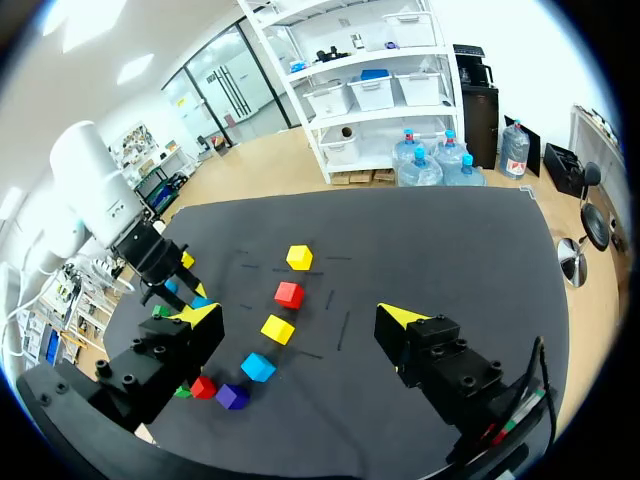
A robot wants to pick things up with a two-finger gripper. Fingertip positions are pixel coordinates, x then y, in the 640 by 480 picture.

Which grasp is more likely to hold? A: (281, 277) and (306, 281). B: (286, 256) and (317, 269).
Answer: B

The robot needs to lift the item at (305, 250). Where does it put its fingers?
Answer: [[285, 260], [320, 257]]

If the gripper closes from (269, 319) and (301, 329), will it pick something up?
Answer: Yes

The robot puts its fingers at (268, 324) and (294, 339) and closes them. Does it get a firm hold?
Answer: Yes

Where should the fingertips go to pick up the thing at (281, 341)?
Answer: [[257, 335], [307, 328]]

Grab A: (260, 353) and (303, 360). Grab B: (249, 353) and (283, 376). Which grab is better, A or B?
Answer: B

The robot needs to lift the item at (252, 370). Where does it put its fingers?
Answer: [[253, 385], [277, 356]]

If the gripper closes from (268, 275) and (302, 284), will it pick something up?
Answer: No

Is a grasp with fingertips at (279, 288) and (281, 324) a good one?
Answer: No

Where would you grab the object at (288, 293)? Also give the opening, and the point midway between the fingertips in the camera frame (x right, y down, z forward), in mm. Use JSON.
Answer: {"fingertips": [[291, 281], [297, 315]], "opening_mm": 65, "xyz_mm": [-18, 101, 317]}

